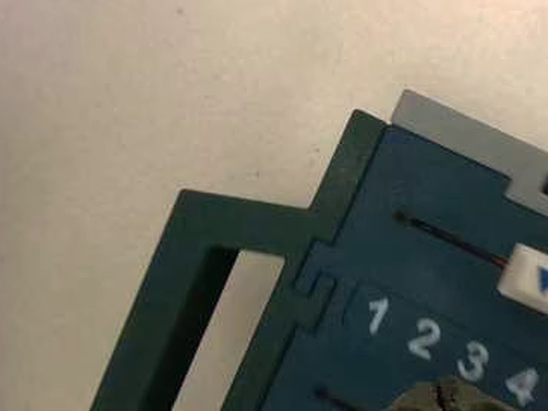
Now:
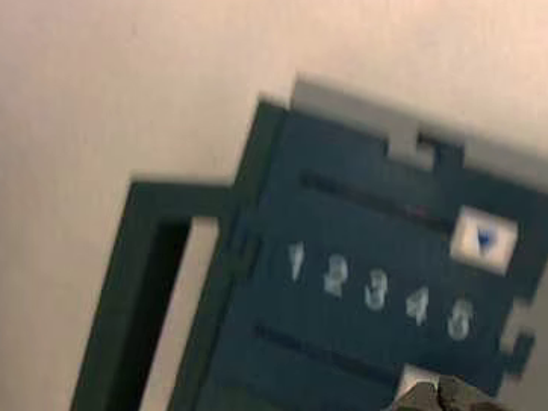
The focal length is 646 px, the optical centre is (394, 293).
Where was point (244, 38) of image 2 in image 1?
[309, 34]
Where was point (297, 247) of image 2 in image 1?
[381, 295]
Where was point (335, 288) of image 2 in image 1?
[422, 350]
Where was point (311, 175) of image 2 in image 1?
[408, 210]
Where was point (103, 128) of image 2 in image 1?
[131, 117]
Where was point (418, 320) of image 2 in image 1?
[521, 400]
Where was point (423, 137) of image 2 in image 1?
out of view
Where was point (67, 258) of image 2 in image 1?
[70, 263]
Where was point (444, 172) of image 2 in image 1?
out of view
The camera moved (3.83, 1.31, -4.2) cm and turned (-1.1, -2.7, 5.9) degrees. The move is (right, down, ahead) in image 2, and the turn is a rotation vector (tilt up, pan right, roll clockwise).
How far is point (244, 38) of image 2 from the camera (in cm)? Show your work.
In image 1: (309, 34)
Lens distortion: small
Without the rotation = (309, 34) rotated by (1.1, 2.7, -5.9) degrees = (312, 30)
Shift in x = 312 - 244 = 68 px
Pixels from centre = 312 - 394 = -82 px
Depth = (focal length * move right - pixels from centre * move ahead) / shift = (646 * 3.83 - (-82) * (-4.2)) / 68 = (2474.18 - 344.4) / 68 = 2129.78 / 68 = 31.3 cm
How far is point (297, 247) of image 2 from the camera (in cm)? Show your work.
In image 1: (381, 295)
Lens distortion: small
Without the rotation = (381, 295) rotated by (1.1, 2.7, -5.9) degrees = (411, 282)
Shift in x = 411 - 297 = 114 px
Pixels from centre = 411 - 394 = 17 px
Depth = (focal length * move right - pixels from centre * move ahead) / shift = (646 * 3.83 - 17 * (-4.2)) / 114 = (2474.18 - (-71.4)) / 114 = 2545.58 / 114 = 22.3 cm
